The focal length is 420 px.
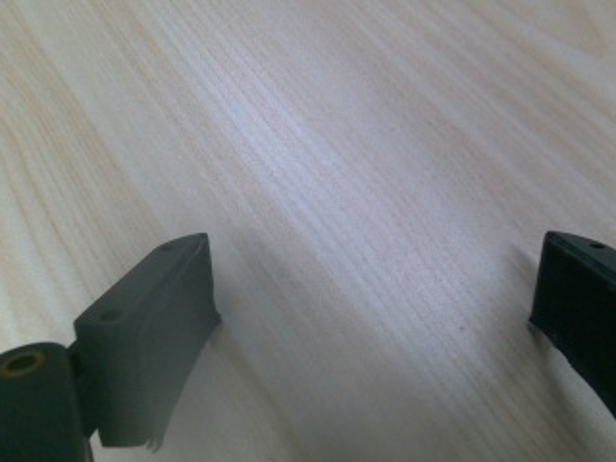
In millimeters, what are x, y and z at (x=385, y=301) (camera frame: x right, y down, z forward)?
(19, 17, 103)

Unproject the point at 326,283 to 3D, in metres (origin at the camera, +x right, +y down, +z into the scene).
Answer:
(0.005, 0.013, 0.105)

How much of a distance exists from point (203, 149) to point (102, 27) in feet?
0.179

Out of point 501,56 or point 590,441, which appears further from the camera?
point 501,56

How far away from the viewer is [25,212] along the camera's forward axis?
0.117 meters

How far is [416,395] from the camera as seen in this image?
96 millimetres

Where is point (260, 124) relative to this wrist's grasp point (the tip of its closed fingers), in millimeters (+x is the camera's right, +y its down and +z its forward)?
(-30, -36, 7)

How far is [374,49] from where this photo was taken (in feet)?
0.403

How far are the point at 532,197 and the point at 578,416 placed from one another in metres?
0.054

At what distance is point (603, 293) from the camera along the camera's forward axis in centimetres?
6.7

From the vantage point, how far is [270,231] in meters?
0.110

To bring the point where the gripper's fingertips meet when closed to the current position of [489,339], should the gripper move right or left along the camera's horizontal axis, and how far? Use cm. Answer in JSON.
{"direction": "right", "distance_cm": 2.7}

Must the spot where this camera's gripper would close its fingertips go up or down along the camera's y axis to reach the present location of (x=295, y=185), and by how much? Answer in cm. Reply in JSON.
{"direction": "up", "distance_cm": 1.9}

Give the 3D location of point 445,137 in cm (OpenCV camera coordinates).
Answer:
(3.8, -2.6, 11.3)

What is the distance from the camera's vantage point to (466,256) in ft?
0.340

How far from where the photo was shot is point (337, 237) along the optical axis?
0.108 m

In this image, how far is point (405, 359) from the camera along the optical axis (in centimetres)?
9.9

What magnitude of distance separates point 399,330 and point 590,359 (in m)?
0.041

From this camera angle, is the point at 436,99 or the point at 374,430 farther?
the point at 436,99

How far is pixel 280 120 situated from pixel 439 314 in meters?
0.068

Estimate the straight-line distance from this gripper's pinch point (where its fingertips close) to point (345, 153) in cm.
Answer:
2.9

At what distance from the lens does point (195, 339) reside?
82 mm

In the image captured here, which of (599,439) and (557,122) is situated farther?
(557,122)

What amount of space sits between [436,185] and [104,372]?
0.281 feet
